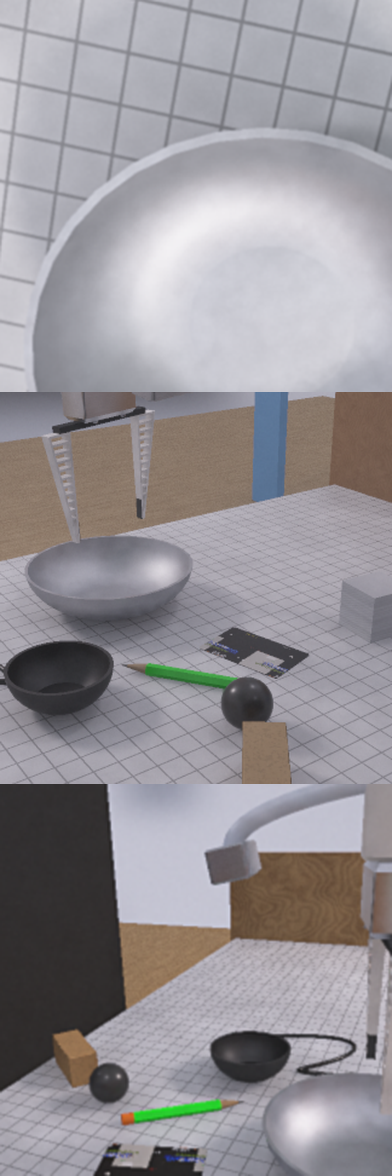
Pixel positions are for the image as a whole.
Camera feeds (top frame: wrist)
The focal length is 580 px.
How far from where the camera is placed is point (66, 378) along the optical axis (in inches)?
8.86

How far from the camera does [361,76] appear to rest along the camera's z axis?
21.2 centimetres

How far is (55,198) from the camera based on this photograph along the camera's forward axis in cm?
24.3

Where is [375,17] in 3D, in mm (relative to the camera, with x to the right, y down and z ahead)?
(66, -66, 207)

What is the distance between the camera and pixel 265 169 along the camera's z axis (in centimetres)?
20.8

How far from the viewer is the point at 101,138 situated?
9.22 inches

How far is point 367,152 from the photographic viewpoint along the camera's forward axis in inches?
6.91

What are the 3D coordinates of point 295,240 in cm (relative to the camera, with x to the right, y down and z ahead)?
(3.9, 1.8, 22.5)

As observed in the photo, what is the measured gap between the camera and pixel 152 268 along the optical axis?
23.3 cm

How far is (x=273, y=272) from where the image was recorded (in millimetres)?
230
